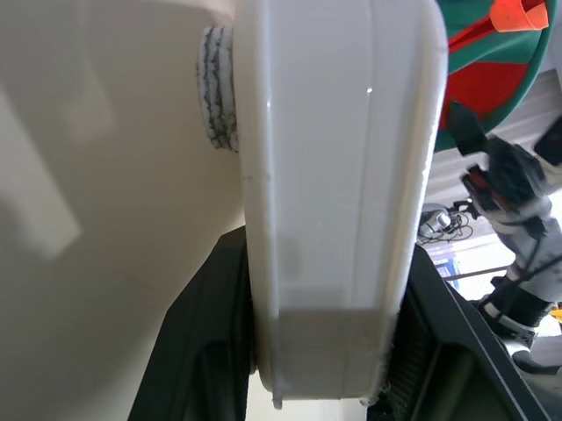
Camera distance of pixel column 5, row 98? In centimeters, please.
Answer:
6.7
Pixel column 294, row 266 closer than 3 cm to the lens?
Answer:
no
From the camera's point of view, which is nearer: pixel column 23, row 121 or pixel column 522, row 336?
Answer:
pixel column 23, row 121
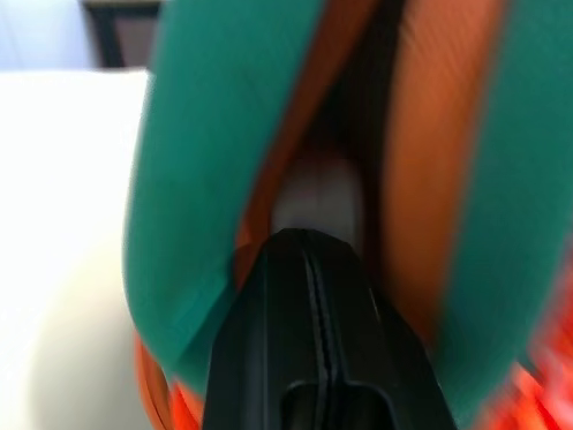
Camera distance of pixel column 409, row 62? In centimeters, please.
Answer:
6.6
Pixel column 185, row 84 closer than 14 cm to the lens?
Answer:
yes
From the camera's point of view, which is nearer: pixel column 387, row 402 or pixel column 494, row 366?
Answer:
pixel column 387, row 402
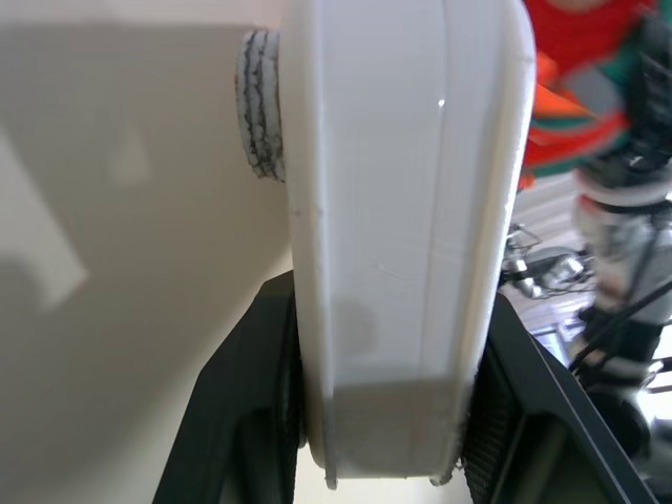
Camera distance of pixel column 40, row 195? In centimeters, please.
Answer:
8.0
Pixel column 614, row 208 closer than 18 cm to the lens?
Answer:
no
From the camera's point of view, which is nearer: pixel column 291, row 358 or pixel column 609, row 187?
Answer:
pixel column 291, row 358
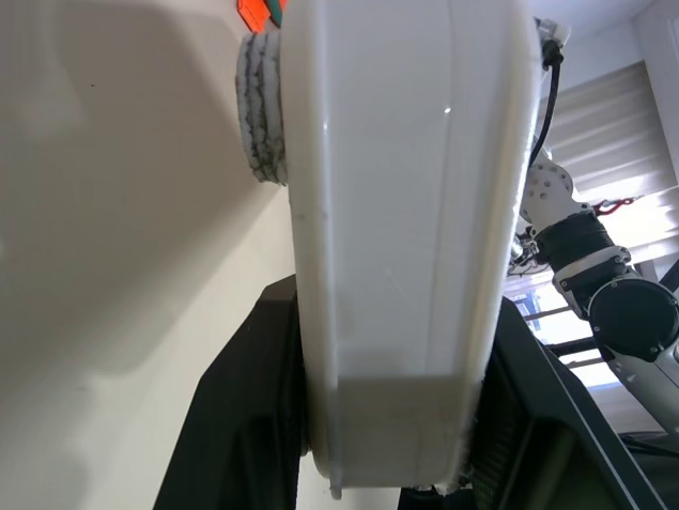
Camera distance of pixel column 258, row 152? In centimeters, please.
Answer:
6.3
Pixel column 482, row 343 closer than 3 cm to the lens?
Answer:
no
